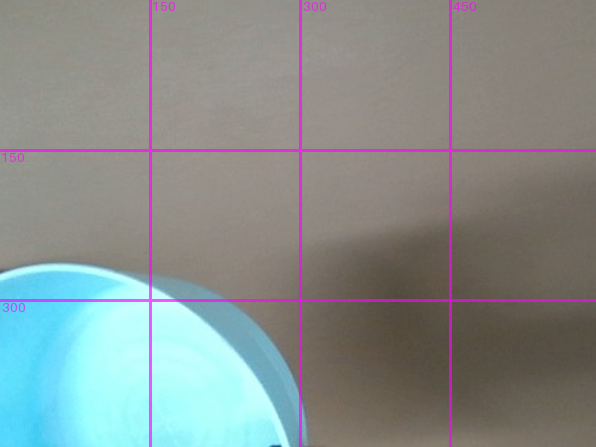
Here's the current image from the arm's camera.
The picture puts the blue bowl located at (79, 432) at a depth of 19.6 centimetres.
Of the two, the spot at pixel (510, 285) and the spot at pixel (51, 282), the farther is the spot at pixel (510, 285).
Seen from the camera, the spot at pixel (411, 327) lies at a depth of 33.0 centimetres.
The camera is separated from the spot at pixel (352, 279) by 33.4 centimetres.
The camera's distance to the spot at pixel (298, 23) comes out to 31.7 centimetres.
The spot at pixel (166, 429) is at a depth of 19.3 centimetres.
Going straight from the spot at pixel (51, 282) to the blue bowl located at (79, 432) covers 5.9 centimetres.
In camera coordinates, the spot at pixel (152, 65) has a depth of 34.6 centimetres.
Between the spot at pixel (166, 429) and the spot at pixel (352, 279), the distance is 16.5 centimetres.
